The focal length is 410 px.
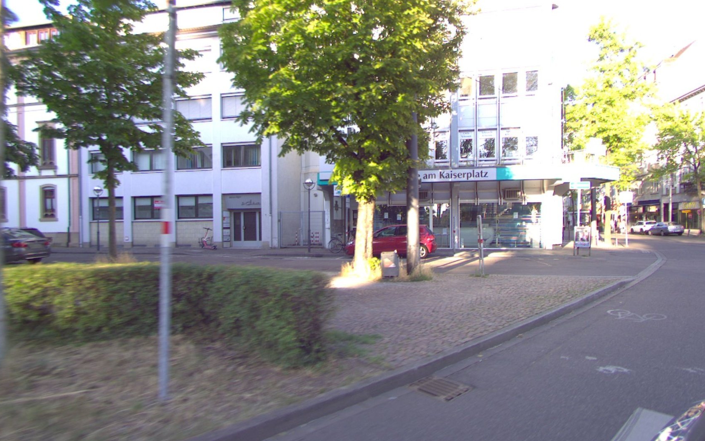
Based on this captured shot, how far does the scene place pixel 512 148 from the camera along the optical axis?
75.6ft

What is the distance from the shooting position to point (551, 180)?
69.0 feet

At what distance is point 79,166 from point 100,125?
711 inches

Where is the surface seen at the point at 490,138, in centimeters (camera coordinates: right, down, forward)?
(853, -487, 2602)

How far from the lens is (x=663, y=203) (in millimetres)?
59636

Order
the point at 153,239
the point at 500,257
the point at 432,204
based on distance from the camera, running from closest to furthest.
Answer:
the point at 500,257 < the point at 432,204 < the point at 153,239

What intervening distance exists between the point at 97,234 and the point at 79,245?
4.62ft

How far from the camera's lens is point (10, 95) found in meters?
3.45

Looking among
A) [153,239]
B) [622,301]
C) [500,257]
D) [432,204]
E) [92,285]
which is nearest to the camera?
[92,285]

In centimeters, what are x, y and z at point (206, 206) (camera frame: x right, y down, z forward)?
(-1071, -97, 3003)

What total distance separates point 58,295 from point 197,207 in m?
21.8

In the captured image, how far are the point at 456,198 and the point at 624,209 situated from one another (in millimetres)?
44949

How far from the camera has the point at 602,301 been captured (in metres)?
8.01

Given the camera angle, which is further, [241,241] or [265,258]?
[241,241]

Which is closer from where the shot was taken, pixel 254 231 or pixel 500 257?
pixel 500 257

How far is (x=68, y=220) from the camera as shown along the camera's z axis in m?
26.8

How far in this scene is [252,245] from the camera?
25529 mm

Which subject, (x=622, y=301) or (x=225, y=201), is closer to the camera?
(x=622, y=301)

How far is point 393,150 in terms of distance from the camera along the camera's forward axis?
1131 centimetres

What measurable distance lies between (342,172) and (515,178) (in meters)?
12.3

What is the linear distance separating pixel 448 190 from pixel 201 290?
19.4 m

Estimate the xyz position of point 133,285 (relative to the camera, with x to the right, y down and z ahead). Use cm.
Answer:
(-254, 72, 474)

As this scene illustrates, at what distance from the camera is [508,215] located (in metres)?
25.7
